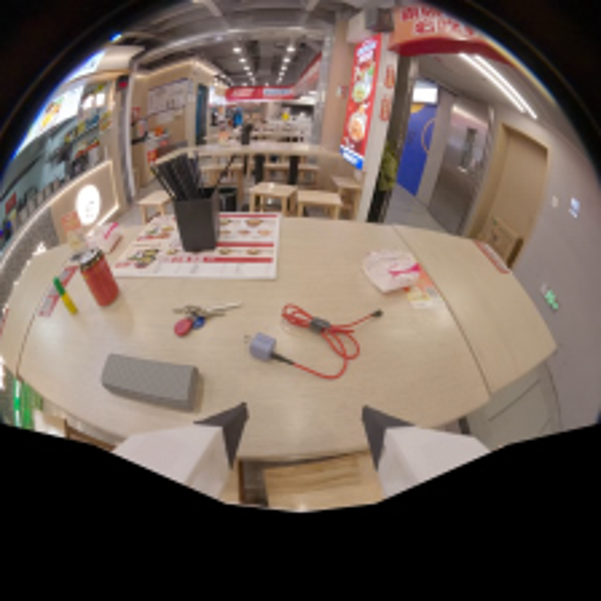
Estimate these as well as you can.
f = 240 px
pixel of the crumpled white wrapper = column 393, row 272
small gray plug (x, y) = column 261, row 347
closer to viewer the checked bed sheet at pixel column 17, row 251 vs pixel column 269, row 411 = no checked bed sheet visible
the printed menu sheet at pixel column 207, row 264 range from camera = 45.9 cm
